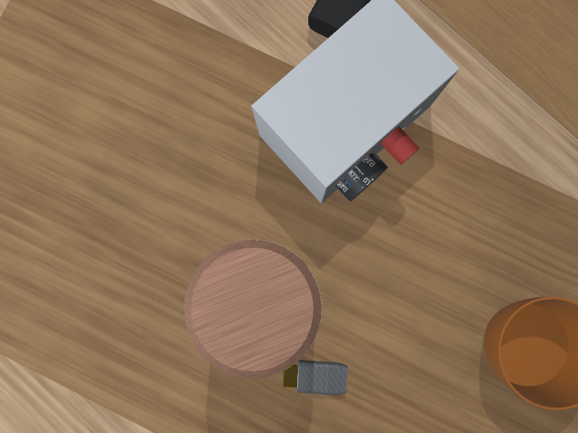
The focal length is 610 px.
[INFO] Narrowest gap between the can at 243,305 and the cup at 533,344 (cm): 10.9
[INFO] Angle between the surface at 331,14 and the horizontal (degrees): 0
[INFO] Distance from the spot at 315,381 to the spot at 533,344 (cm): 14.5
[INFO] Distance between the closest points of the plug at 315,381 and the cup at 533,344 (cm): 8.9
